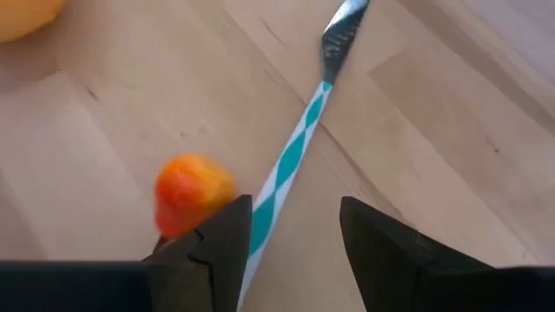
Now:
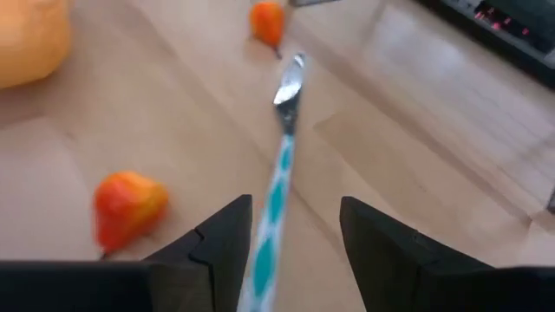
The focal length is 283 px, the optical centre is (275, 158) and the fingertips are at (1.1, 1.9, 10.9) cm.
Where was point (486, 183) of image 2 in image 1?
out of view
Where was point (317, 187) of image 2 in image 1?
[371, 150]
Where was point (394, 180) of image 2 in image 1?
[461, 140]
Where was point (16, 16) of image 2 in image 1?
out of view
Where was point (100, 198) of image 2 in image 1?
[161, 187]
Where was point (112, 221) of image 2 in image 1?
[173, 211]
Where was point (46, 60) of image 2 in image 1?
[48, 1]
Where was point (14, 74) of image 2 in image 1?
[17, 25]
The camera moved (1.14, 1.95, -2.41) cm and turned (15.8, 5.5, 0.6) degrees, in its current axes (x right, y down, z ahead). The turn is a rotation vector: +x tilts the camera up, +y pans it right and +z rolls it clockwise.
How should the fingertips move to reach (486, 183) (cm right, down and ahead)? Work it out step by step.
In image 1: out of view, so can't triangulate
Estimated depth: about 21.8 cm
Right of the camera: about 16.4 cm
Down from the camera: about 2.0 cm
Offset = (right, down, depth) - fingertips = (16.4, 2.0, 21.8) - (1.1, 1.9, 10.9) = (15.3, 0.1, 10.9) cm
Would closing now pinch that exact spot? no
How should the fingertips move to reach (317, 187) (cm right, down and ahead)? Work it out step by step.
In image 1: (371, 150)
Lens distortion: small
Corrected for the turn = (371, 150) rotated by (-15.8, -5.5, -0.6) degrees = (344, 228)
Disparity in y = 228 - 187 = 41 px
Pixels from centre = 228 - 158 = 70 px
Depth = (focal length * move down - pixels from centre * move ahead) / disparity = (283 * 1.95 - 70 * (-2.41)) / 41 = (551.85 - (-168.7)) / 41 = 720.55 / 41 = 17.6 cm
Right of the camera = (x - centre x) * depth / focal length = (317 - 275) * 17.6 / 283 = 2.6 cm
Down from the camera = (y - centre y) * depth / focal length = (187 - 158) * 17.6 / 283 = 1.8 cm
Offset = (right, down, depth) - fingertips = (2.6, 1.8, 17.6) - (1.1, 1.9, 10.9) = (1.5, -0.1, 6.7) cm
Would closing now pinch that exact spot? no
